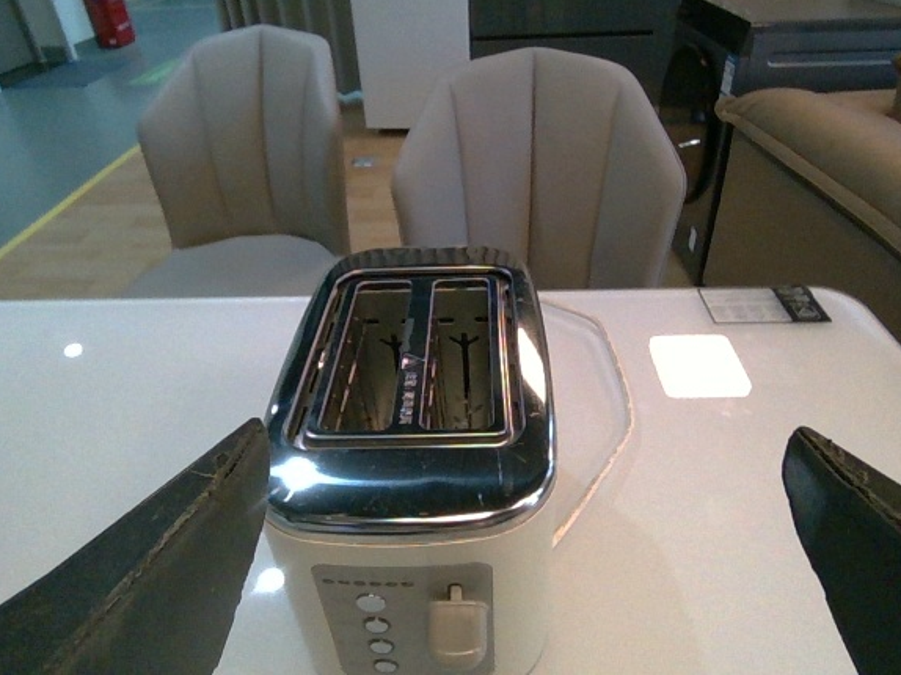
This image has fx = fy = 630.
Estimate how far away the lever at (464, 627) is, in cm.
29.4
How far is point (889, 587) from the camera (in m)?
0.078
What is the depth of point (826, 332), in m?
0.698
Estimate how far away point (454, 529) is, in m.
0.272
